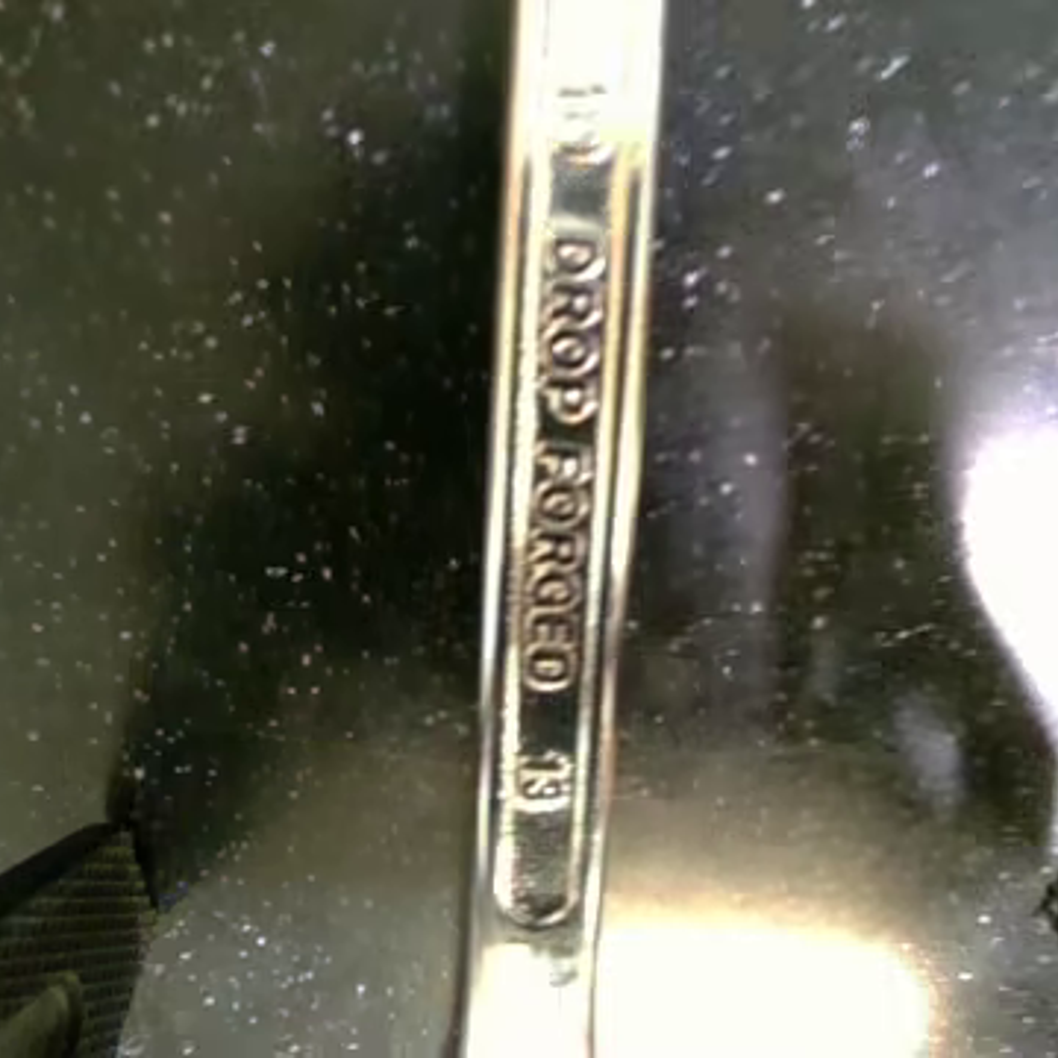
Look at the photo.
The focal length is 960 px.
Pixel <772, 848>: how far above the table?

It's 0.0 cm up.

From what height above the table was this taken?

It's 8.2 cm up.

